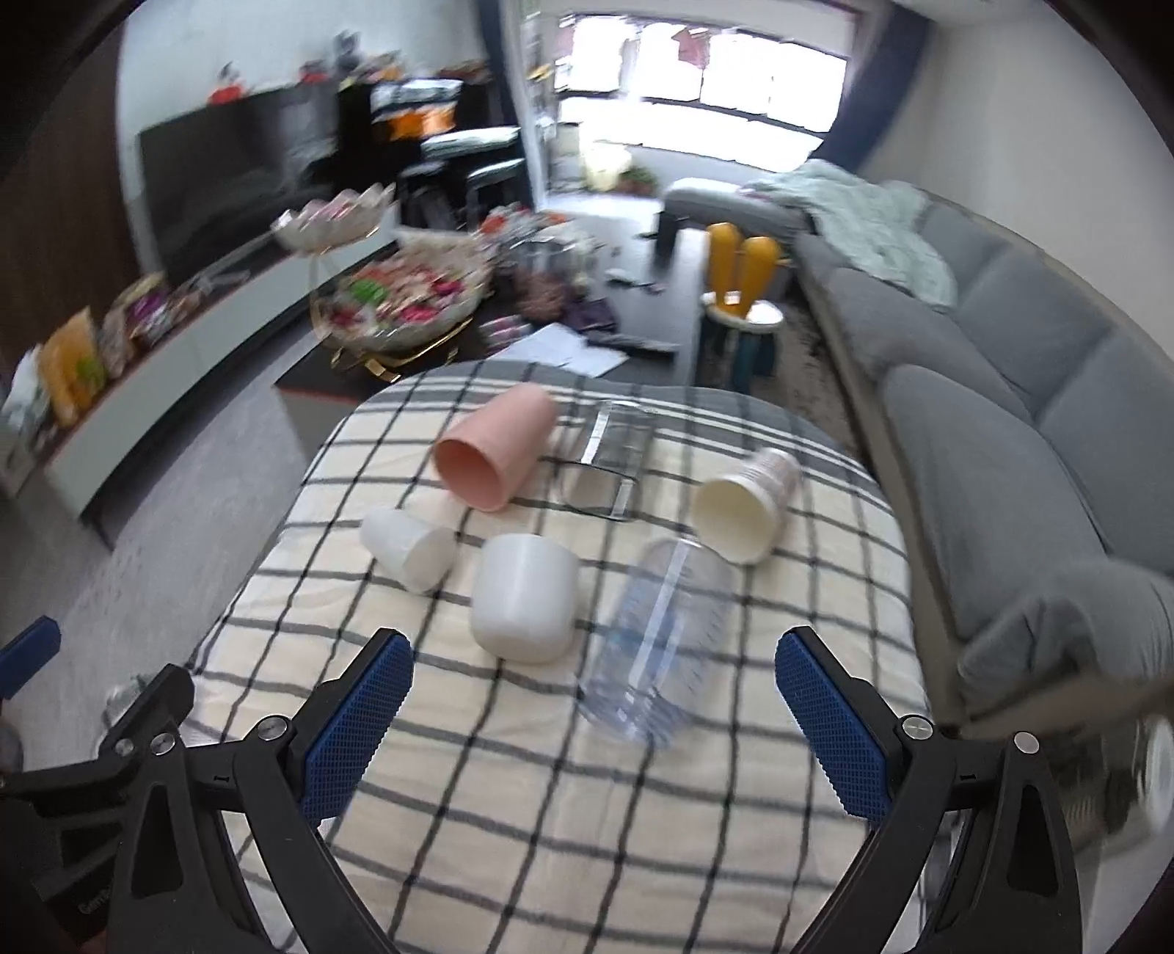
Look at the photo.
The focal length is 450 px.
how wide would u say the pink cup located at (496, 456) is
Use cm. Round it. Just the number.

7

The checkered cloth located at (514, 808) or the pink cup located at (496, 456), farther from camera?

pink cup

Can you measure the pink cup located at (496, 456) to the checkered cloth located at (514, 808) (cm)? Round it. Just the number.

24

